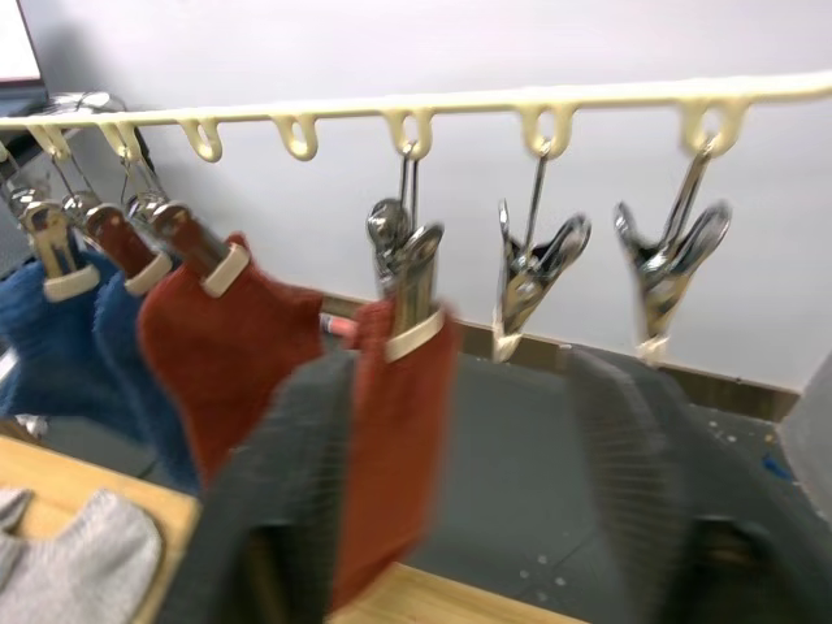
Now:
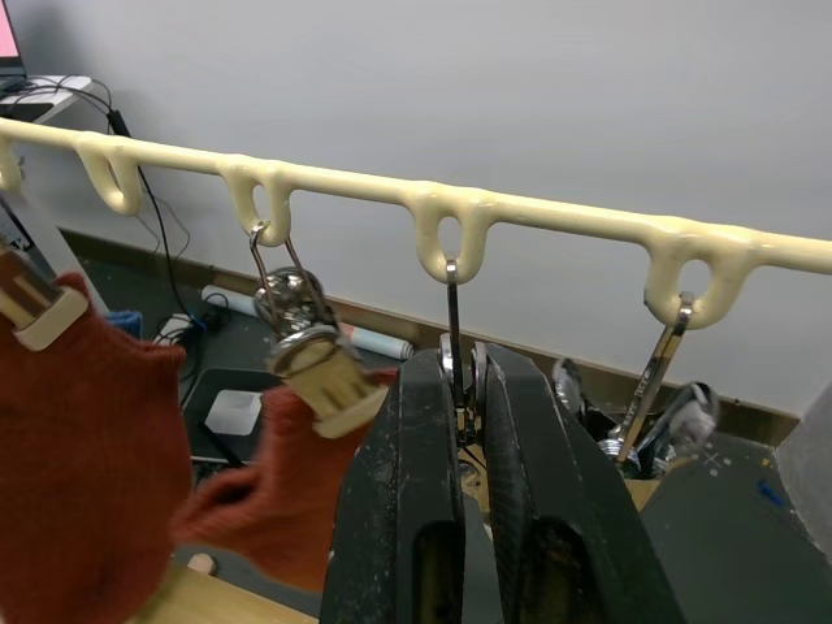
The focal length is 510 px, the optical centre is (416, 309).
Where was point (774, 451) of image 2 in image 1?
[776, 427]
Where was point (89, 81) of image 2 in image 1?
[106, 96]
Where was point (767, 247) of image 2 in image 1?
moved
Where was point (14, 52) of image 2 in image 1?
[37, 73]
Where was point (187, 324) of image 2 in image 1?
hidden
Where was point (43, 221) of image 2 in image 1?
hidden
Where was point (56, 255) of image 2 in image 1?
hidden
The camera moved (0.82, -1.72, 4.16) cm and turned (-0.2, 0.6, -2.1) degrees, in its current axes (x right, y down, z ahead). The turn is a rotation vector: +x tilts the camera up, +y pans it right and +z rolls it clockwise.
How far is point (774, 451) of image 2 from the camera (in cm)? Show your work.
Match in image 1: (776, 427)
Lens distortion: small
Corrected for the turn = (776, 427) rotated by (0.2, -0.6, 2.1) degrees = (763, 437)
Parallax in y = 437 - 451 = -14 px
Pixels from centre = 437 - 309 = 128 px
Depth = (focal length * move down - pixels from centre * move ahead) / parallax = (510 * (-1.72) - 128 * 4.16) / (-14) = (-877.2 - 532.48) / (-14) = -1409.68 / (-14) = 100.7 cm
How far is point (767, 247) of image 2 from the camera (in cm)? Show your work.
Match in image 1: it moved, so can't triangulate
Depth by eye ~ 10.1 cm
